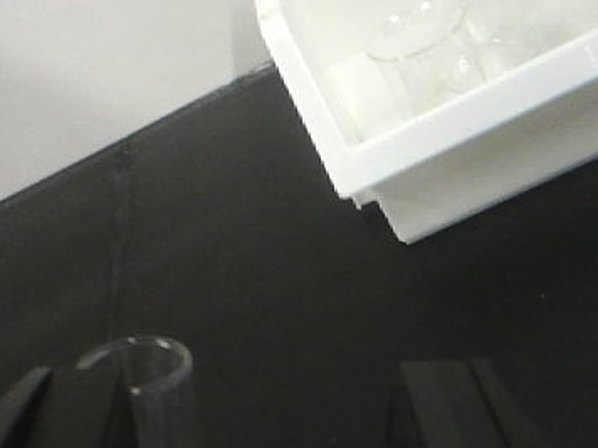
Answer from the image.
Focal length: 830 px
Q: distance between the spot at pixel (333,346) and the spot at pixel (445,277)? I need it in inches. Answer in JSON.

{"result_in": 2.2}

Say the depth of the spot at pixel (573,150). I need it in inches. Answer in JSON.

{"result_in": 14.0}

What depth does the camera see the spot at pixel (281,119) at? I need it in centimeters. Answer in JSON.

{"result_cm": 53.8}

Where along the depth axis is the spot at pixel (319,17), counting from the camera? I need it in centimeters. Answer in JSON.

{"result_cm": 49.6}

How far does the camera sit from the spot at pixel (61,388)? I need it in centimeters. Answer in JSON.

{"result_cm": 10.6}

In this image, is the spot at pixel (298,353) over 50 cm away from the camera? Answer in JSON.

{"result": false}

